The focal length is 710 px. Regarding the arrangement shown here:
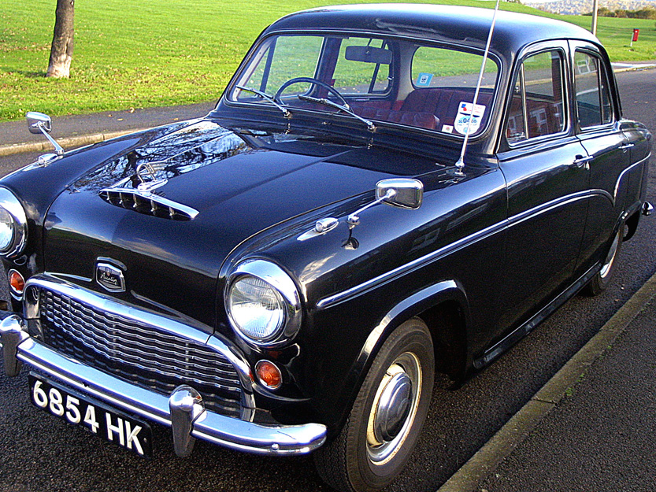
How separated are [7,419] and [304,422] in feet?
5.07

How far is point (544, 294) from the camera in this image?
3.71 meters

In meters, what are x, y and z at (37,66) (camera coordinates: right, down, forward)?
(-7.19, -4.44, 17.32)

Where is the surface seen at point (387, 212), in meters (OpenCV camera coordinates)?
(0.22, -0.12, 2.57)

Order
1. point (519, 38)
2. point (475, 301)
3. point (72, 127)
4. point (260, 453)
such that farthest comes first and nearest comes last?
point (72, 127), point (519, 38), point (475, 301), point (260, 453)

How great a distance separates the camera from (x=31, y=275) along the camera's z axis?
285 centimetres

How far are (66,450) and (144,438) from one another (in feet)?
2.31

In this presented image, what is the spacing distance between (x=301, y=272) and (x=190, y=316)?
45cm

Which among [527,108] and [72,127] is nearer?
[527,108]

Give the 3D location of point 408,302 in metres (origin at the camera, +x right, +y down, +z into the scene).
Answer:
(0.29, 0.20, 2.54)

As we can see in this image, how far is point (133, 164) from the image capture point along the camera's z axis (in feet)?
10.1

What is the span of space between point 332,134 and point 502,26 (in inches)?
39.5

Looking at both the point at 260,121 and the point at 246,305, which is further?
the point at 260,121

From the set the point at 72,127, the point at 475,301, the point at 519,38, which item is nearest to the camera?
the point at 475,301

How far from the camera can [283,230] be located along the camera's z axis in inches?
94.7

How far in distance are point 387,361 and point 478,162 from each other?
115cm

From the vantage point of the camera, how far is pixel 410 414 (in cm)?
290

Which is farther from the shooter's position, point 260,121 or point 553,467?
point 260,121

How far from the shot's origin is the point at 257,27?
1282 inches

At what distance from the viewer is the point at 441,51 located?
360 centimetres

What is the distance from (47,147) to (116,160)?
6.63 meters

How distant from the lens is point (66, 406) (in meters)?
2.55

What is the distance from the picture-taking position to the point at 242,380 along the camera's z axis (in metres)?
2.29
